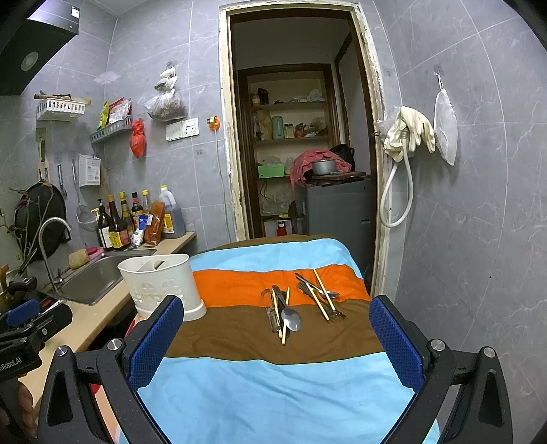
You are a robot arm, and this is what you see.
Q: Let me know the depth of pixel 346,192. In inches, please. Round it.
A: I'd estimate 53 in.
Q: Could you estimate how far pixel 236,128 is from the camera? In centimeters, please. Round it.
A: About 96 cm from the camera.
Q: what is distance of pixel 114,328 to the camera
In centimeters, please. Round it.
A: That's 42 cm.
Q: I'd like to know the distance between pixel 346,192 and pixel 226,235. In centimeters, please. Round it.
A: Roughly 80 cm.
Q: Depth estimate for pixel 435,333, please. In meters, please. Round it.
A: Looks like 0.66 m.
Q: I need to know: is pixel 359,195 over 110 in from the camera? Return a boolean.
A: False
